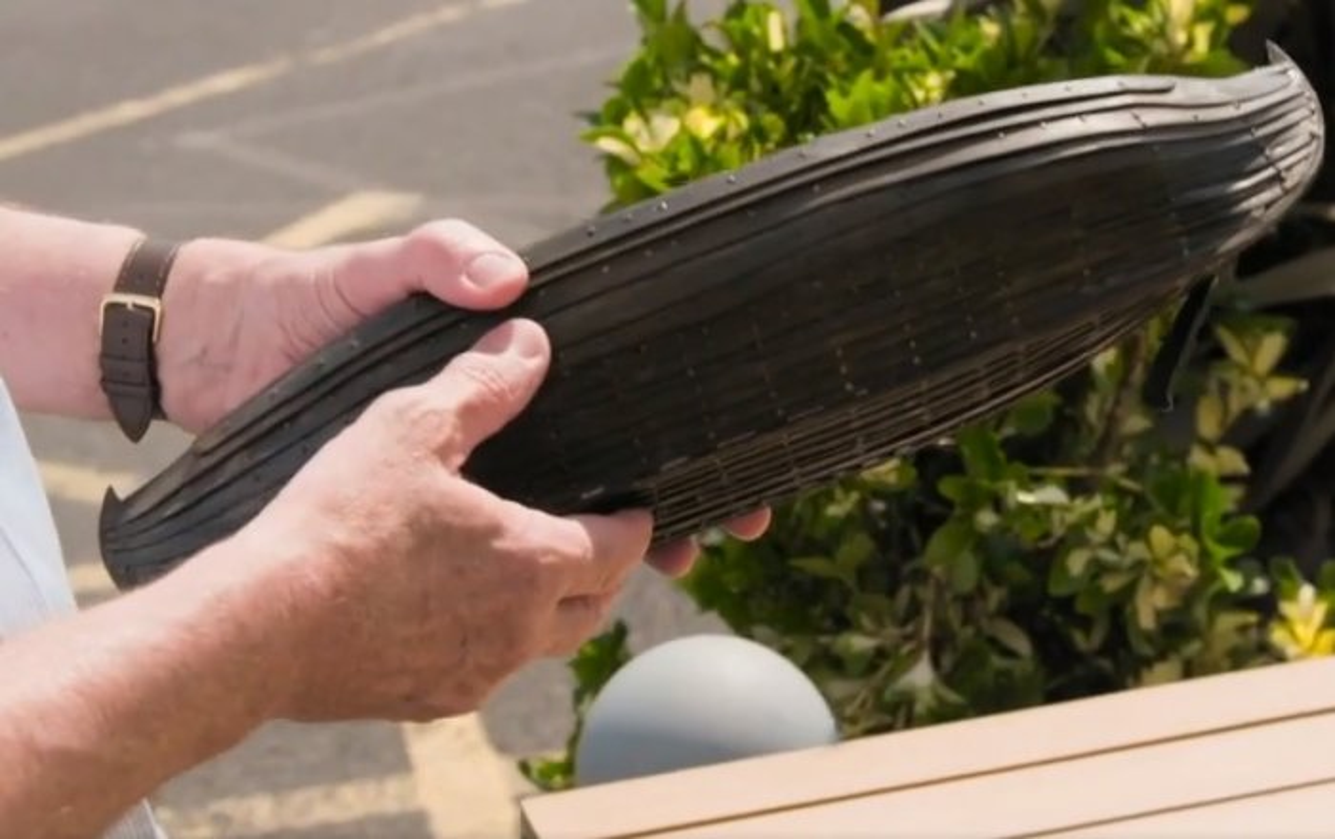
Comparing how far the wristwatch and the dark wooden boat model are from the camera, the farther is the wristwatch.
In the comparison between the spot at <668, 42> and the spot at <456, 605>, the closer to the camera is the spot at <456, 605>.
From the viewpoint of this photo, the spot at <651, 288> is 99.4 centimeters away.
The spot at <1112, 281> sits 102.1 centimeters from the camera.
